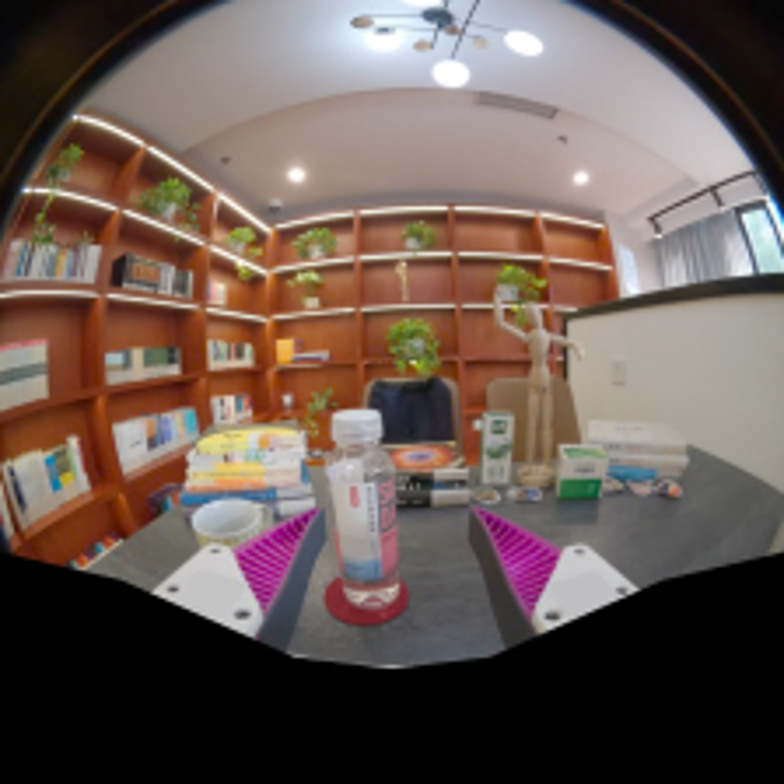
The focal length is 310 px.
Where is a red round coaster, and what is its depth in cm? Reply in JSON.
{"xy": [337, 600], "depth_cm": 24.6}
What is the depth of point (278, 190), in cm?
203.3
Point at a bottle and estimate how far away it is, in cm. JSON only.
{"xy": [362, 474], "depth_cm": 20.7}
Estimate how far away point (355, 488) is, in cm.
20.7
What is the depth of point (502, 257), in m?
2.30
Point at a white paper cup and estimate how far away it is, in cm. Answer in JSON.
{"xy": [232, 519], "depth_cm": 27.8}
